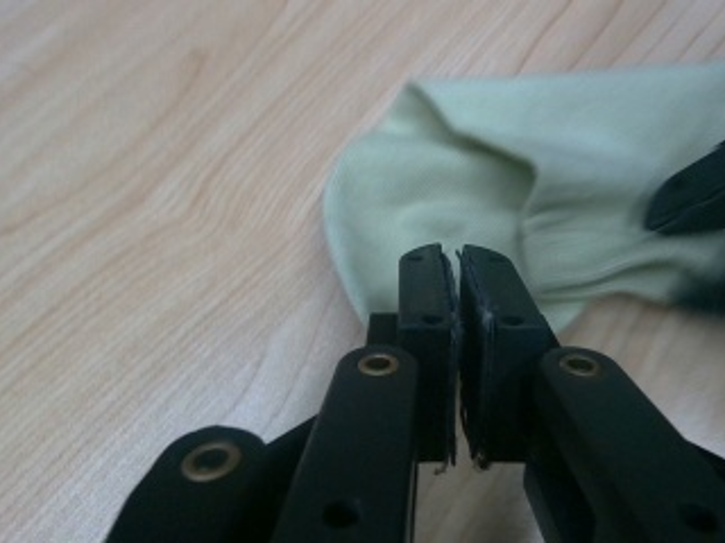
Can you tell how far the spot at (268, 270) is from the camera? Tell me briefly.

Roughly 5.4 inches from the viewpoint.

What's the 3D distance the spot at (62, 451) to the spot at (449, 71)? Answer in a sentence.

It comes to 5.9 inches.

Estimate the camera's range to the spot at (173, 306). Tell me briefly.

Roughly 5.3 inches.

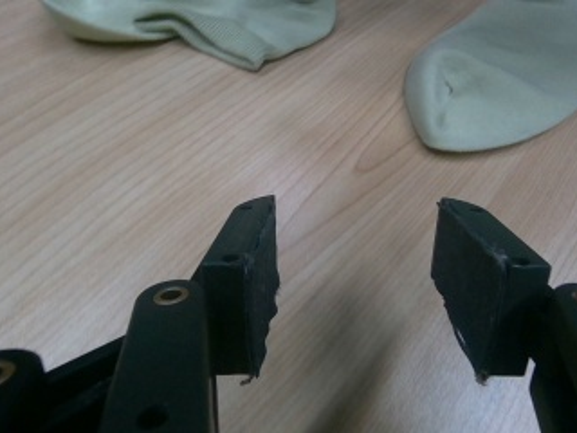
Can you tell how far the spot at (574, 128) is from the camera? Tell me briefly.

Roughly 6.5 inches from the viewpoint.

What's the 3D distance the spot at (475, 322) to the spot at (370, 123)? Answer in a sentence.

It comes to 4.3 inches.

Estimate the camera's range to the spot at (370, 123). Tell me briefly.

Roughly 6.6 inches.

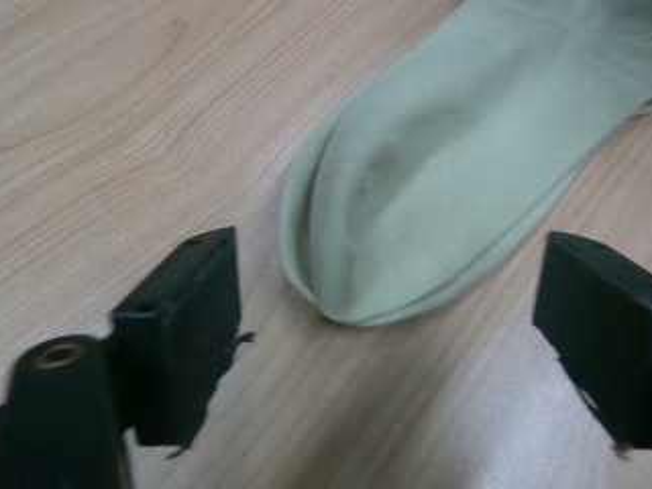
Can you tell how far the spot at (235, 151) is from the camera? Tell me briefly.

Roughly 6.3 inches from the viewpoint.

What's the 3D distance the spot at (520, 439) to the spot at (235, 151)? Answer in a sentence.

It comes to 5.1 inches.

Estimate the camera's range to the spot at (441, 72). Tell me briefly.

Roughly 5.9 inches.

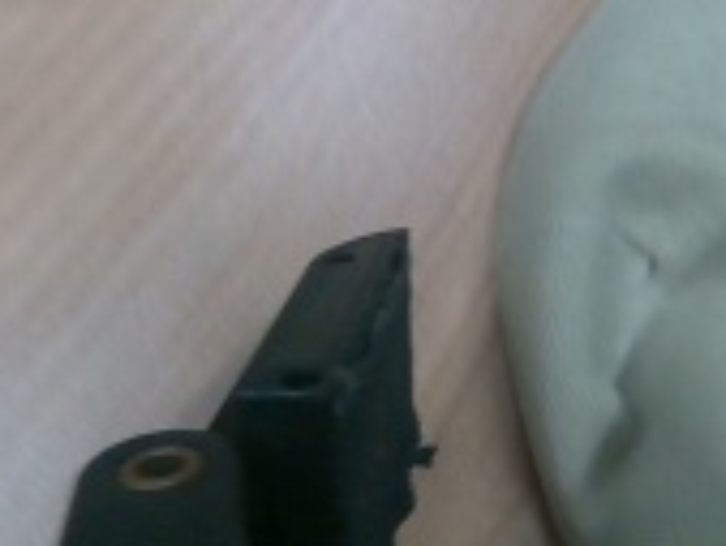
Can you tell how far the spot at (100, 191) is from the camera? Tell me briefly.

Roughly 5.2 inches from the viewpoint.

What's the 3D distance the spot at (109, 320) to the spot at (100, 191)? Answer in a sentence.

It comes to 0.7 inches.

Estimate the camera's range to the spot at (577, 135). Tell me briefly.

Roughly 5.0 inches.

